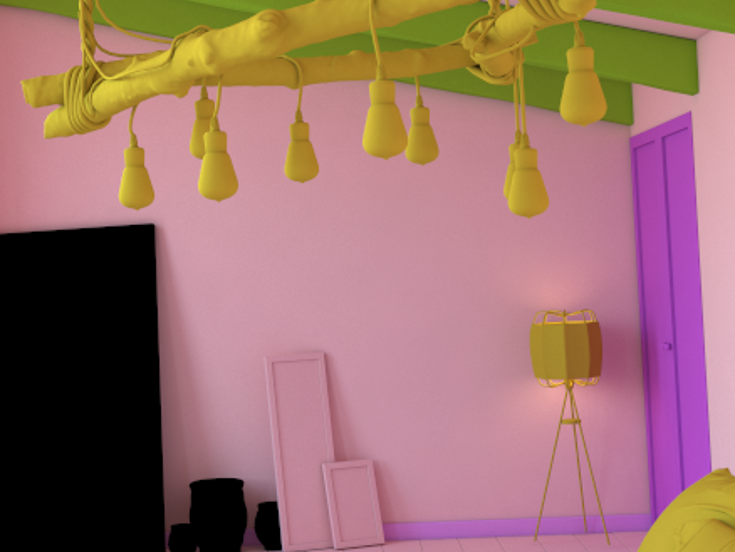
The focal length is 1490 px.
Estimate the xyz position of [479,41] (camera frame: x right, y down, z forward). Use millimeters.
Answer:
(272, -581, 3749)

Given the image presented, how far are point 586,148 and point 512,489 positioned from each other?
230 centimetres

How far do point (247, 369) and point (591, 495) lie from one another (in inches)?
94.6

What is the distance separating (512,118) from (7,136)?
134 inches

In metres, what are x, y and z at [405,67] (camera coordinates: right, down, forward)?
(0.11, -0.62, 4.51)

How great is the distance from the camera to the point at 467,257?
32.9ft

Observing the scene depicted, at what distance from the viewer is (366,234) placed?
1001cm

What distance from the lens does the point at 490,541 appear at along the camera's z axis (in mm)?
9881

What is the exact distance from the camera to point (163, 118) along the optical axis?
393 inches

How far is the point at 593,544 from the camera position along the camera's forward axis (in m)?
9.66

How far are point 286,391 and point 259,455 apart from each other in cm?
51

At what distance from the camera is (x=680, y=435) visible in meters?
9.14

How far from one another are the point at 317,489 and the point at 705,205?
3.21 meters

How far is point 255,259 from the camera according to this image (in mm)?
10002

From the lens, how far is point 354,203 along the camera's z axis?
10011 mm

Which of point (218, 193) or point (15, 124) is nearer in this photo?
point (218, 193)

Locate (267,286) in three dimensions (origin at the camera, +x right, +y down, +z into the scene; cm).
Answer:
(-67, 7, 1000)

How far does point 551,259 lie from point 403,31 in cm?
247

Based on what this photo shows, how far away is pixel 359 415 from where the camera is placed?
10.0 meters

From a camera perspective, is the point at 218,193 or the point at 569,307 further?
the point at 569,307
